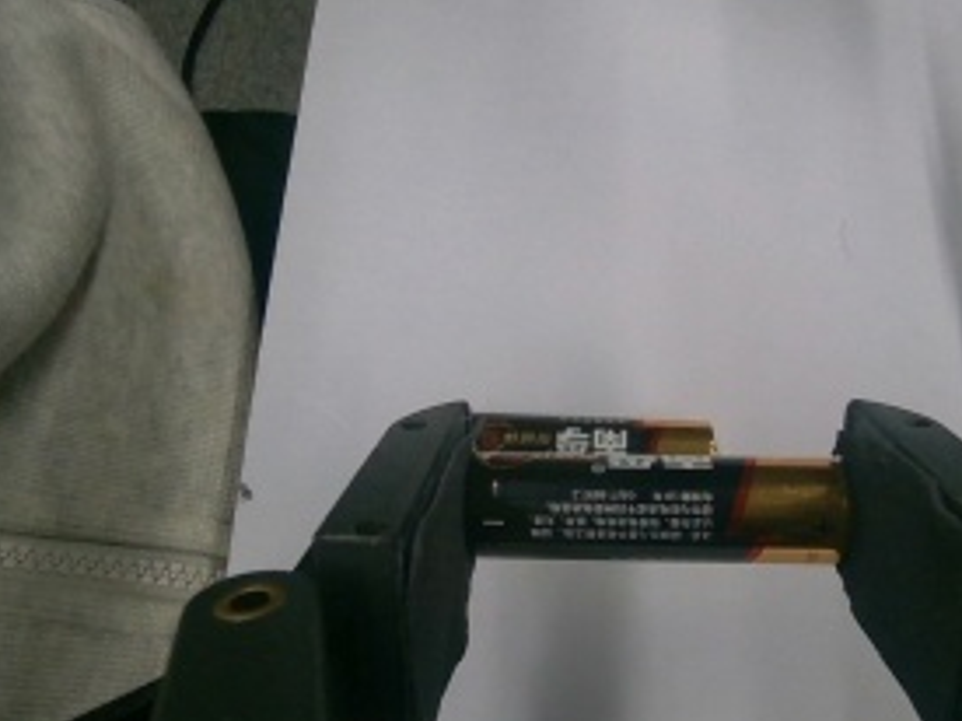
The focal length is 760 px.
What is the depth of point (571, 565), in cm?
15.4
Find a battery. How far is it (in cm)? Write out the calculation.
Position in the image: (655, 505)
Edge pixels: (470, 504), (844, 511)
Size in the image = √((844 − 470)² + (511 − 504)²) = 374 px
Actual size ≈ 4.1 cm
Distance from the camera = focal length × actual size / size in the image = 760 × 4.1 / 374 = 8.3 cm
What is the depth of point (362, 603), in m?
0.066
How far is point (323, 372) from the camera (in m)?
0.165
